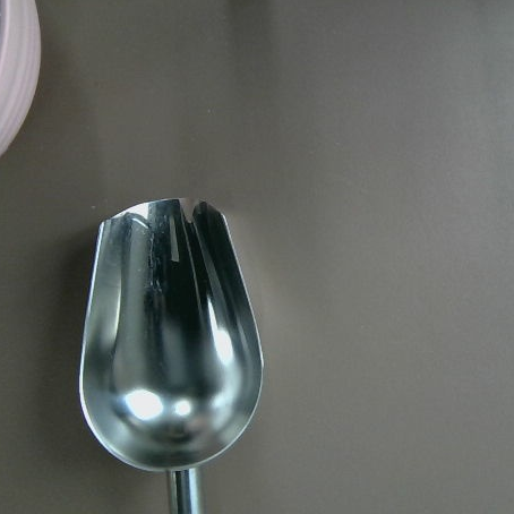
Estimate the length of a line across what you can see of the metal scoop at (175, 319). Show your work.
Actual size ≈ 15.2 cm
Endpoints: (161, 470), (188, 199)
Size in pixels = √((188 − 161)² + (470 − 199)²) = 272 px
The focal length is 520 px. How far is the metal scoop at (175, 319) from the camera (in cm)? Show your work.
Depth = focal length × actual size ÷ size in pixels = 520 × 15.2 ÷ 272 = 29.1 cm
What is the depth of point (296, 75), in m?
0.317
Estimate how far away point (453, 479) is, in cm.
33.3
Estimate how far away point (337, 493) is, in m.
0.328
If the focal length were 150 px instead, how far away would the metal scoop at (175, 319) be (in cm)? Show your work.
Depth = focal length × actual size ÷ size in pixels = 150 × 15.2 ÷ 272 = 8.4 cm
